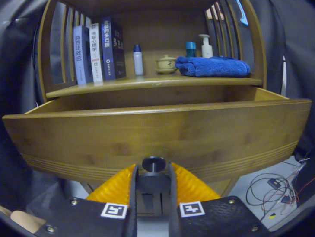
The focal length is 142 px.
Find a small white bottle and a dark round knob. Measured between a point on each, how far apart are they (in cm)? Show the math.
Small white bottle: at (138, 61), depth ≈ 51.5 cm
Dark round knob: at (154, 163), depth ≈ 15.2 cm
Difference across the image ≈ 30.7 cm
Depth difference = 51.5 - 15.2 = 36.3 cm
Straight-line distance = sqrt(difference across the image^2 + depth difference^2) = sqrt(30.7^2 + 36.3^2) = 47.5 cm
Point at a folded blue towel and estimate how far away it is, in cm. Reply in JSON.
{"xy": [212, 67], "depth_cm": 31.3}
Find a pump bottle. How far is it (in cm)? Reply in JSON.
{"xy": [206, 47], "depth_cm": 50.2}
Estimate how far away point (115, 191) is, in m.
0.091
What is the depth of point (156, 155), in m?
0.159
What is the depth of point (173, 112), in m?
0.144
